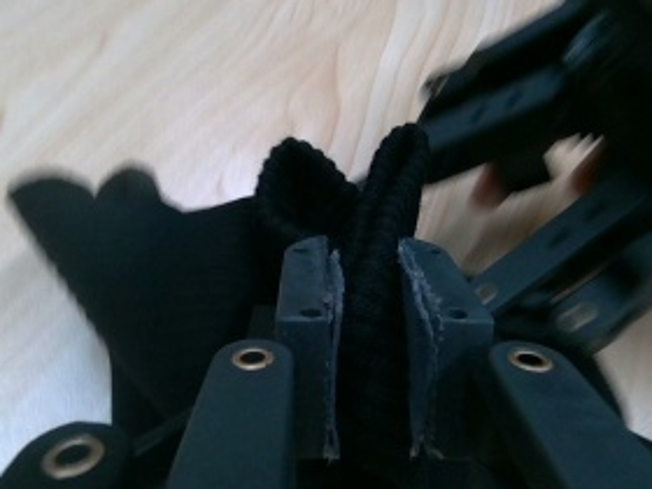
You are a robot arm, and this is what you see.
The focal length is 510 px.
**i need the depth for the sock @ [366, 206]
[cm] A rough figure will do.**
11 cm

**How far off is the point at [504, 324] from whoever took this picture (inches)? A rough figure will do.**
5 in

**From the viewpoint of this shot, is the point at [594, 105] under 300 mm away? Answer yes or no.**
yes

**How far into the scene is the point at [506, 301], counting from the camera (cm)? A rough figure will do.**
12 cm

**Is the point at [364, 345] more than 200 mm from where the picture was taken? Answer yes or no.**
no

